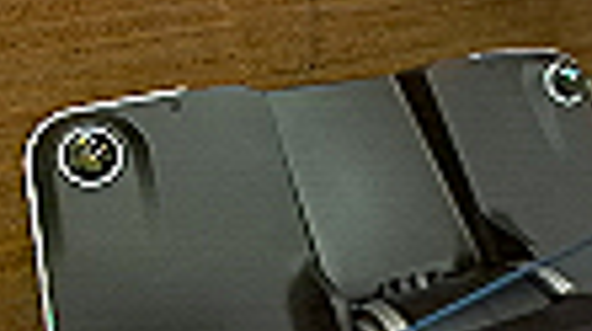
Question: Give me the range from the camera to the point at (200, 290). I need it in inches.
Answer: approximately 16.4 in

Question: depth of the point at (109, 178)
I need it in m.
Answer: approximately 0.429 m

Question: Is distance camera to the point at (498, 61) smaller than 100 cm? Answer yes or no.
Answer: yes

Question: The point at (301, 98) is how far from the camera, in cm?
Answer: approximately 56.6 cm

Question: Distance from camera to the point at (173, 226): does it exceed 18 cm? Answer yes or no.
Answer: yes

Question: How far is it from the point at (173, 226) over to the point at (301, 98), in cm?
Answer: approximately 22.1 cm

